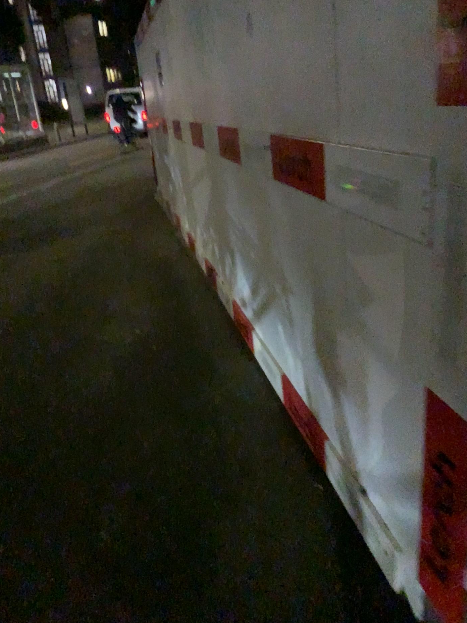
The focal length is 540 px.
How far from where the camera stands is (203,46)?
9.00 ft

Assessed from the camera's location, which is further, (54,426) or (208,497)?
(54,426)

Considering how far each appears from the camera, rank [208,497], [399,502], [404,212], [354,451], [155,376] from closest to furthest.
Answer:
[404,212] < [399,502] < [354,451] < [208,497] < [155,376]

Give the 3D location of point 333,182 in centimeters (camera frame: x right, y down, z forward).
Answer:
(25, -32, 133)

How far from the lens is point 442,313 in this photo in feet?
3.03

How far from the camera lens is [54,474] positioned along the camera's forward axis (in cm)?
208

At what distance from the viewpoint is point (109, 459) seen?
2.12 metres

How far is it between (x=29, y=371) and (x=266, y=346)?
136cm

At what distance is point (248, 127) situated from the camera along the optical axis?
2.11 m

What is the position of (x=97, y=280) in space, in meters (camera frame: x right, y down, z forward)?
(-1.11, -0.25, 4.39)

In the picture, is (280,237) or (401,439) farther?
(280,237)

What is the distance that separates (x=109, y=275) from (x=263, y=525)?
313 cm

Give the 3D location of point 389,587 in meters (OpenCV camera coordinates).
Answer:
(0.41, 0.72, 1.42)

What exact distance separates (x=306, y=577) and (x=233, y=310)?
176cm

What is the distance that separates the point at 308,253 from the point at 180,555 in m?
1.01

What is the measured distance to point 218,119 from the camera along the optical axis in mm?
2688

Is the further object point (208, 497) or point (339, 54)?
point (208, 497)

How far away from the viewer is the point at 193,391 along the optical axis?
2532 millimetres

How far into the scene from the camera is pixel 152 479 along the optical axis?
1996 mm

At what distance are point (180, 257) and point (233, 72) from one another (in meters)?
2.62

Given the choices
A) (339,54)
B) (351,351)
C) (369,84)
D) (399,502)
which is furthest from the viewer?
(351,351)

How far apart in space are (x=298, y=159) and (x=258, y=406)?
1.16 metres

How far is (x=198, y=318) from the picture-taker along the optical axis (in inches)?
133
